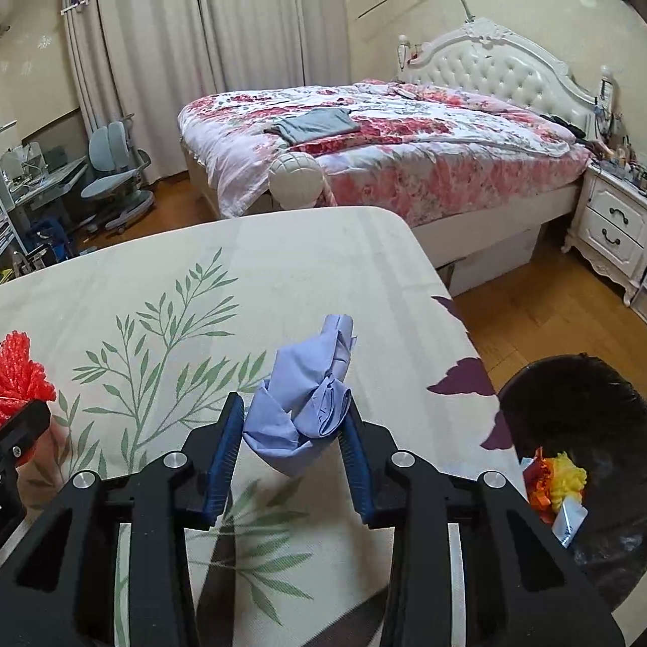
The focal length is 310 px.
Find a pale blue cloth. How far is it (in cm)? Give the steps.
Pixel: (296, 412)
Edges: (272, 370), (347, 411)
Span in pixels = sqrt((347 - 272)**2 + (411 - 370)**2) = 85 px
Physical span ~ 3.2 cm
Depth = focal length * physical span / span in pixels = 310 * 3.2 / 85 = 11.7 cm
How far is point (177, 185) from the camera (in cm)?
239.7
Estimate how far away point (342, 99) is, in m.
1.01
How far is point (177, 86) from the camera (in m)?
1.88
